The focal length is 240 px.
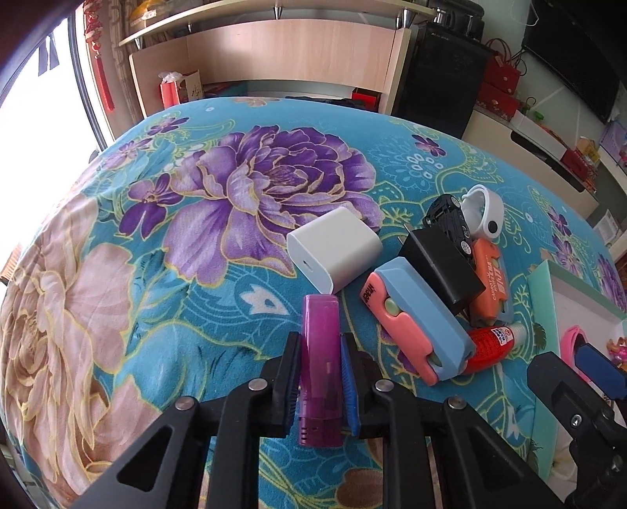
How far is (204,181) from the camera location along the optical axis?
0.186m

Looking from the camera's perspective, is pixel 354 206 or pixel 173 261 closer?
pixel 173 261

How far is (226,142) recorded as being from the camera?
22.2cm

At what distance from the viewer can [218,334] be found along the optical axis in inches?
4.86

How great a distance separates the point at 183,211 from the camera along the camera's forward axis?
6.60 inches

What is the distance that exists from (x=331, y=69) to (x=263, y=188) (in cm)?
125.3

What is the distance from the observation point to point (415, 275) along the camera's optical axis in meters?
0.110

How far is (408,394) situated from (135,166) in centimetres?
32.3

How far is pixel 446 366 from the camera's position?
9.8 cm

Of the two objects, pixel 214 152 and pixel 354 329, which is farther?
pixel 214 152

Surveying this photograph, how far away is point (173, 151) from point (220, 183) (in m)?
0.104

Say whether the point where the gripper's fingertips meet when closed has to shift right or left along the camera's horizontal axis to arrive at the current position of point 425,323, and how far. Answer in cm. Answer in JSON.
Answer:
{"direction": "right", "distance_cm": 5.0}

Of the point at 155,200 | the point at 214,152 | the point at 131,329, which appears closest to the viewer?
the point at 131,329

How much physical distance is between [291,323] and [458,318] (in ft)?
0.369

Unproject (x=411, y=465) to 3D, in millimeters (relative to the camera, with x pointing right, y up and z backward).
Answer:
(24, -49, -45)

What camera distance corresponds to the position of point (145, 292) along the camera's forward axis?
131 millimetres

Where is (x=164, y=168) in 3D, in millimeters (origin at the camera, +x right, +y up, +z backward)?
(-158, 111, -193)

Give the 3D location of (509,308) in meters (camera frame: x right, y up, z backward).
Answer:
(0.137, -0.023, -0.131)

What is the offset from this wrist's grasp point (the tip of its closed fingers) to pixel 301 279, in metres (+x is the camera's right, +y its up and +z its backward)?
(-0.010, 0.033, -0.017)

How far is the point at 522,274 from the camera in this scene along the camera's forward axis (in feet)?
0.552

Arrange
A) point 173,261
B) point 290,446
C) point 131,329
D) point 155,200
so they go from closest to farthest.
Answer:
1. point 290,446
2. point 131,329
3. point 173,261
4. point 155,200

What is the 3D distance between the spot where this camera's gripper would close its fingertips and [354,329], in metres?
0.022

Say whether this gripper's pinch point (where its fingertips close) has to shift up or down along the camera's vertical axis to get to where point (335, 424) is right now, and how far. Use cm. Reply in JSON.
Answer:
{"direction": "down", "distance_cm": 3.5}

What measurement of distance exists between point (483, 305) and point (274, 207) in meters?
0.165

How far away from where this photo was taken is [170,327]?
0.122 m

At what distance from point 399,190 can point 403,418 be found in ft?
0.611
